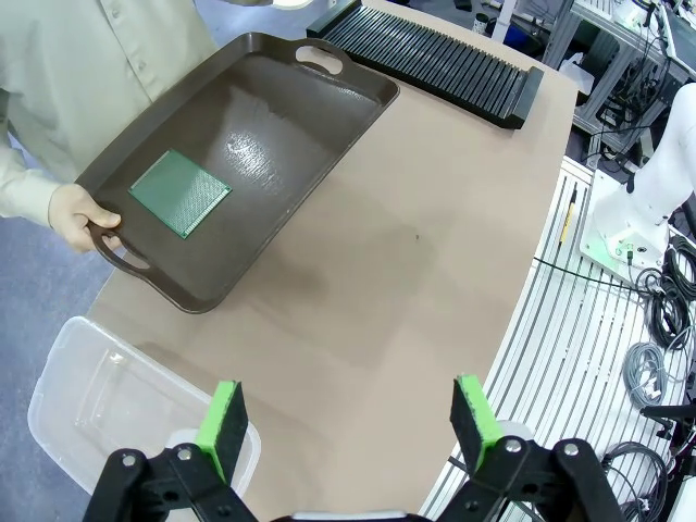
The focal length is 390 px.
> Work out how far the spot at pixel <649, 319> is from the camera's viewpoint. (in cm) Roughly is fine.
~69 cm
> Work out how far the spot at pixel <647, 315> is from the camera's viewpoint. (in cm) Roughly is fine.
~69 cm
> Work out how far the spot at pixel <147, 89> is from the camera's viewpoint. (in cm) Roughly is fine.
~50 cm
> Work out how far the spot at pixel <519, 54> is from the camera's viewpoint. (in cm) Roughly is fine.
~76 cm
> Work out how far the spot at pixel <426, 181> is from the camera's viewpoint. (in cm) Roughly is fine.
~63 cm
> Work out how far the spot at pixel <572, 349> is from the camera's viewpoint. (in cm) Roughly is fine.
~67 cm
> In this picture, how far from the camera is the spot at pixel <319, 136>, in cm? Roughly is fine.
~47 cm
